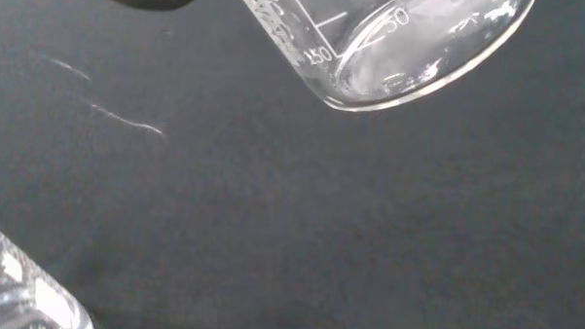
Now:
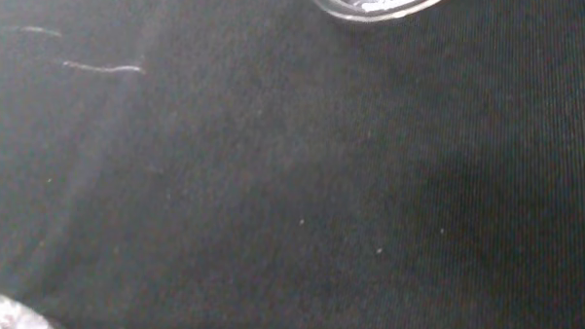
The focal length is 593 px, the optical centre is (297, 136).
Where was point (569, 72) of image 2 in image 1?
[438, 223]
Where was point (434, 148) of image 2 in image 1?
[357, 248]
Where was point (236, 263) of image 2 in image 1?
[222, 292]
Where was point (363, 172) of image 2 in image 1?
[312, 252]
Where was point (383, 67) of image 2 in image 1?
[335, 186]
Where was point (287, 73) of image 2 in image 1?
[272, 170]
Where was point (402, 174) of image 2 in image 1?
[336, 259]
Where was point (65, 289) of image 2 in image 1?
[92, 285]
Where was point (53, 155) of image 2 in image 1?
[82, 181]
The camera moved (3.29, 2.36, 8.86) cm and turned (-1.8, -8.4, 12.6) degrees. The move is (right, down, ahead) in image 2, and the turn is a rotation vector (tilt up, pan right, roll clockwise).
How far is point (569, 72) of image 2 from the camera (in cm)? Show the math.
Same point in image 1: (438, 223)
Lens distortion: small
Corrected for the turn = (438, 223) rotated by (1.8, 8.4, -12.6) degrees = (547, 164)
Parallax in y = 164 - 72 = 92 px
Pixels from centre = 164 - 136 = 28 px
Depth = (focal length * move down - pixels from centre * move ahead) / parallax = (593 * 2.36 - 28 * 8.86) / 92 = (1399.48 - 248.08) / 92 = 1151.4 / 92 = 12.5 cm
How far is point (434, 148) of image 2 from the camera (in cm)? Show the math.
Same point in image 1: (357, 248)
Lens distortion: small
Corrected for the turn = (357, 248) rotated by (1.8, 8.4, -12.6) degrees = (467, 206)
Parallax in y = 206 - 148 = 58 px
Pixels from centre = 206 - 136 = 70 px
Depth = (focal length * move down - pixels from centre * move ahead) / parallax = (593 * 2.36 - 70 * 8.86) / 58 = (1399.48 - 620.2) / 58 = 779.28 / 58 = 13.4 cm
